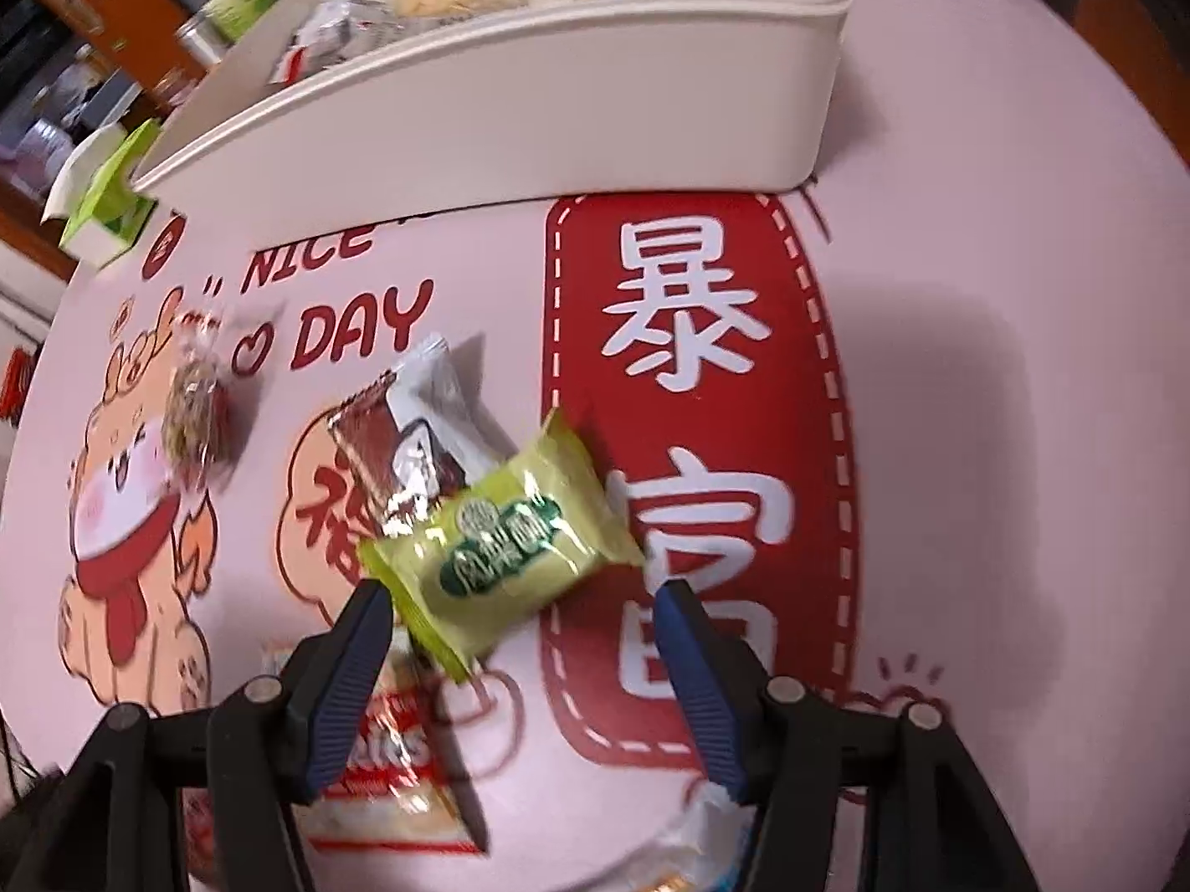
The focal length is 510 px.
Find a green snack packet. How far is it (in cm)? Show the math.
Pixel: (531, 529)
Opposite edges: (404, 621), (600, 485)
Size in the image = sqrt((600 - 404)**2 + (621 - 485)**2) = 239 px
Actual size ~ 6.7 cm
Distance from the camera = focal length * actual size / size in the image = 510 * 6.7 / 239 = 14.3 cm
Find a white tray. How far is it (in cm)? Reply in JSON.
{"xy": [667, 91], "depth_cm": 12.0}
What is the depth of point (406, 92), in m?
0.132
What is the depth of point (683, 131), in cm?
13.6
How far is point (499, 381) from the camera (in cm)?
17.1
